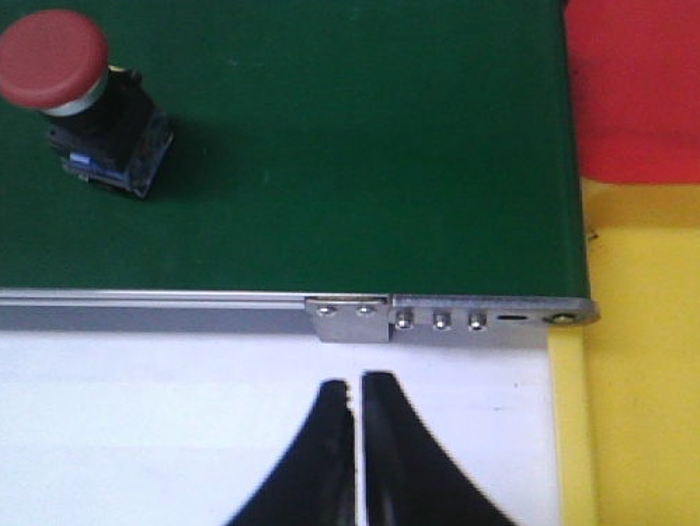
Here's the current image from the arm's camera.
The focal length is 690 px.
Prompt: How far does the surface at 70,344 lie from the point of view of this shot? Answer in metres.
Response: 0.342 m

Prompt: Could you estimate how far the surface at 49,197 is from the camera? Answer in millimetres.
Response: 289 mm

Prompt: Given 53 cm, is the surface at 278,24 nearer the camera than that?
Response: yes

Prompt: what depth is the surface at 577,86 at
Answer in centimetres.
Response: 36.5 cm

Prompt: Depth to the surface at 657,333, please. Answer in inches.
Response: 12.6 in

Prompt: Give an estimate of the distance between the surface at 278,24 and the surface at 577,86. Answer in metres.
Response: 0.163 m

